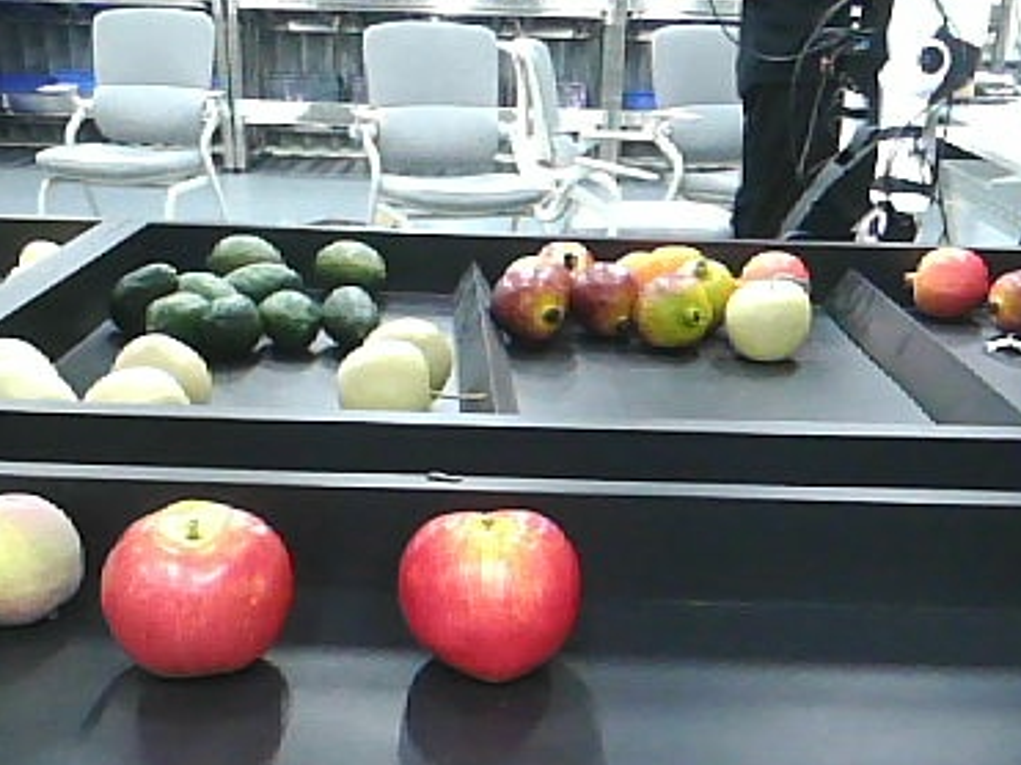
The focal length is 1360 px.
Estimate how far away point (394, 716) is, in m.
0.705
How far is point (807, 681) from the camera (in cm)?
75.1
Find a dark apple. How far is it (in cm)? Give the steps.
Pixel: (199, 576)
Opposite edges: (100, 588), (293, 588)
Span in the image = 293 − 100 = 193 px
Physical span ≈ 9.8 cm
Distance = focal length × physical span ÷ span in the image = 1360 × 9.8 ÷ 193 = 69.1 cm
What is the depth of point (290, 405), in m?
1.169
